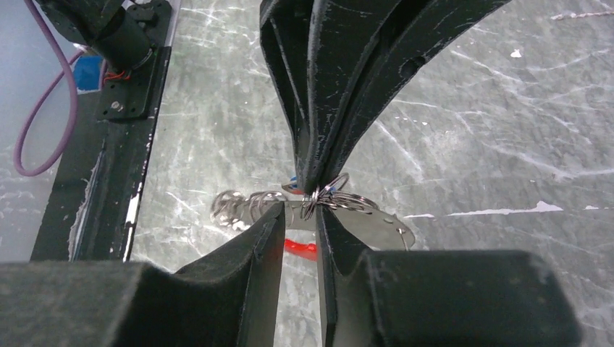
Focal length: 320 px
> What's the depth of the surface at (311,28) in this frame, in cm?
8.7
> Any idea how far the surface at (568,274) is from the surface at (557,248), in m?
0.022
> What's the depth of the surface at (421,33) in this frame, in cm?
8.9
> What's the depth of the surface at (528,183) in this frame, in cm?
29.9
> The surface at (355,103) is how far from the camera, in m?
0.113
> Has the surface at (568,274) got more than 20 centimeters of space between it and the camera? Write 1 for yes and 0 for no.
1
